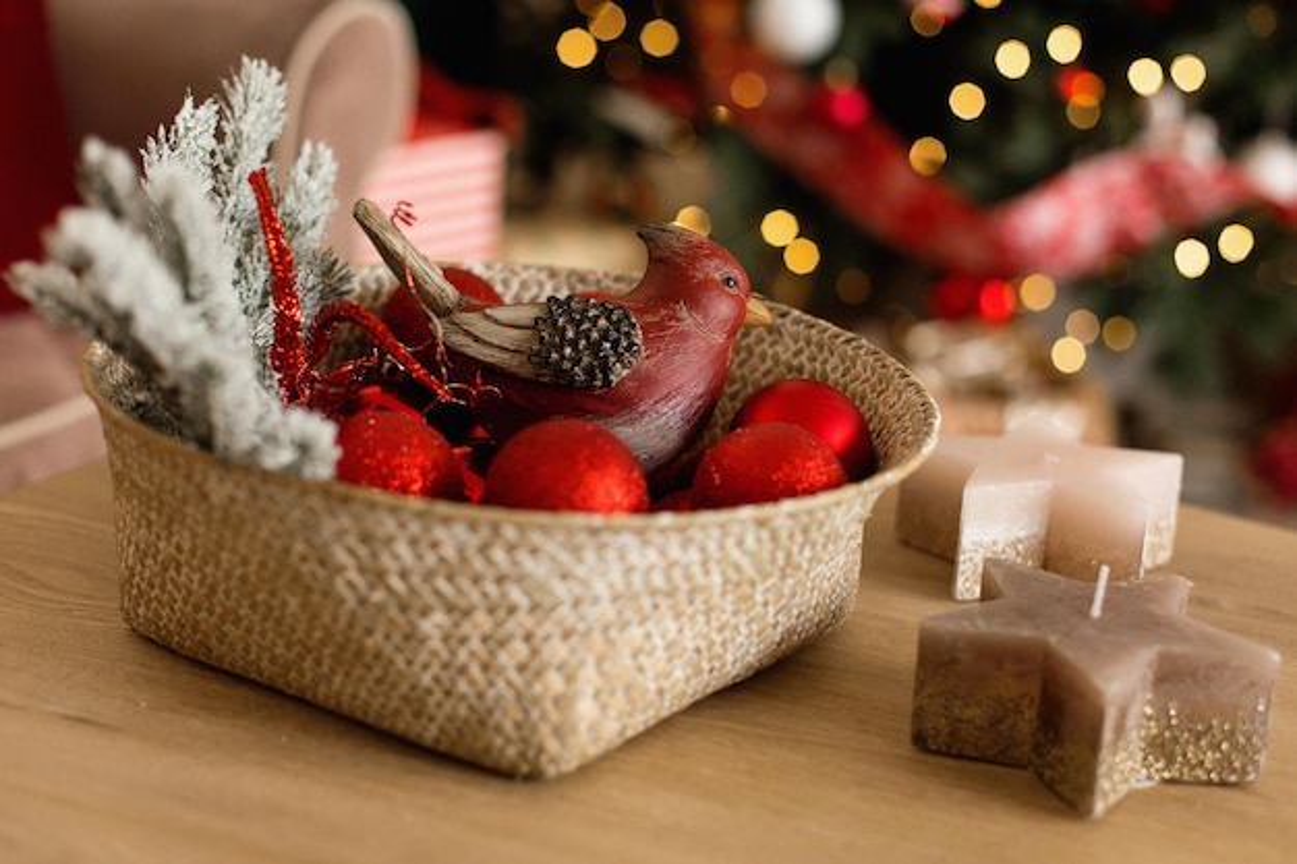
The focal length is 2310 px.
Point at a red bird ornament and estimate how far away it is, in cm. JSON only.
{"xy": [593, 340], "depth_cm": 70.2}
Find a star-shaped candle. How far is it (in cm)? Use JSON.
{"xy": [1090, 686], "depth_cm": 63.8}
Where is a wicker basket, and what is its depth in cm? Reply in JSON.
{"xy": [496, 574], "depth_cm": 62.1}
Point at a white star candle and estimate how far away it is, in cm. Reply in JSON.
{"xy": [1041, 506], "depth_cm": 77.2}
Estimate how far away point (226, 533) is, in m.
0.66
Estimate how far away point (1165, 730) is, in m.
0.66
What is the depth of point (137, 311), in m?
0.60
